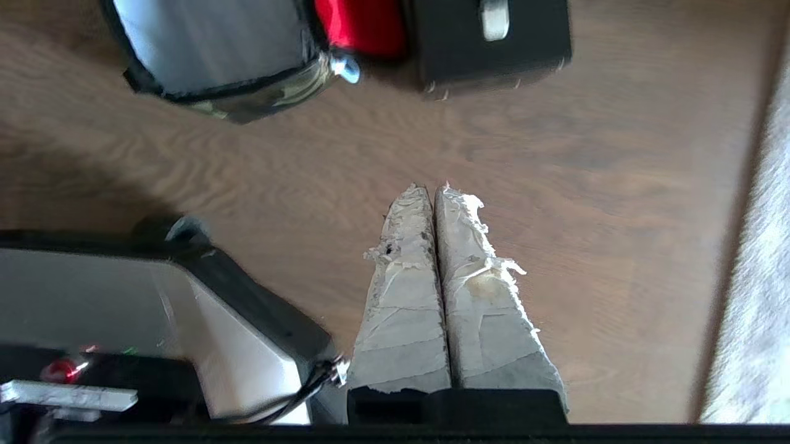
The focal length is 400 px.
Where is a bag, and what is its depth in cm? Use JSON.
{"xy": [229, 56], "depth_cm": 45.3}
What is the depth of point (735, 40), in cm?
54.7
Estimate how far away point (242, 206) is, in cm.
60.7
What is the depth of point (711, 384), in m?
0.636
